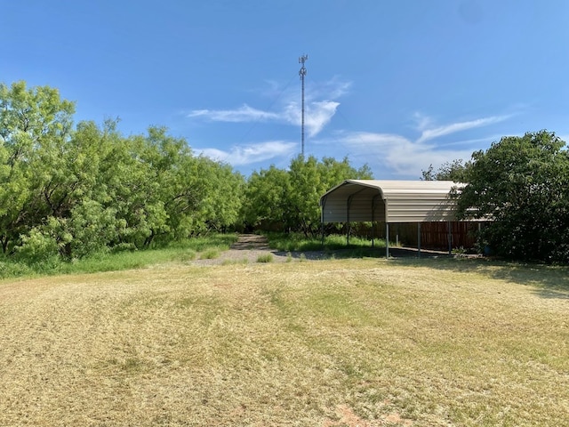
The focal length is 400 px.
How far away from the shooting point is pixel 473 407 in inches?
124

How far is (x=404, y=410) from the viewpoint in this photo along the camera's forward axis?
315 cm

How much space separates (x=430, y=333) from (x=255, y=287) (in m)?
3.81

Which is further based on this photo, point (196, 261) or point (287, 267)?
point (196, 261)

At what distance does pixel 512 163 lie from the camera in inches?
471

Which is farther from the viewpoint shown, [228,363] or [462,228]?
[462,228]

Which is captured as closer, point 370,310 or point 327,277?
point 370,310

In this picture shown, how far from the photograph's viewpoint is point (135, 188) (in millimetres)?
15164

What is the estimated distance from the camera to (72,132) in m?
13.9

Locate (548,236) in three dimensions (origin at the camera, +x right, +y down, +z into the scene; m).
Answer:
(7.75, 0.67, 11.69)

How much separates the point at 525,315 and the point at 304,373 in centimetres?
377

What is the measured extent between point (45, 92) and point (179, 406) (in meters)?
13.3

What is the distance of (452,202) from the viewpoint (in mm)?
14672

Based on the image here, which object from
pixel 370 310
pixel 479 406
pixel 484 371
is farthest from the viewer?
pixel 370 310

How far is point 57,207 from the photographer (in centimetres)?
1223

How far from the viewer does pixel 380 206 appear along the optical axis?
19125 mm

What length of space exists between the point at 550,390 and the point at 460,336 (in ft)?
4.69

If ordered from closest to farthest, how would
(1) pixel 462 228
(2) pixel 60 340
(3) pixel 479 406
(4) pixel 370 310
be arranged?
(3) pixel 479 406, (2) pixel 60 340, (4) pixel 370 310, (1) pixel 462 228

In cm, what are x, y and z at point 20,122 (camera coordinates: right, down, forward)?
(-826, -285, 1242)

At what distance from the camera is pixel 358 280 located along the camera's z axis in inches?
332

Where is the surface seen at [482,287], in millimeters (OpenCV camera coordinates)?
(3885, 1458, 7809)

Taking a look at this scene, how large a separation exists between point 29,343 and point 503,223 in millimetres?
12816

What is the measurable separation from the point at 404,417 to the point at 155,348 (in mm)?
2995
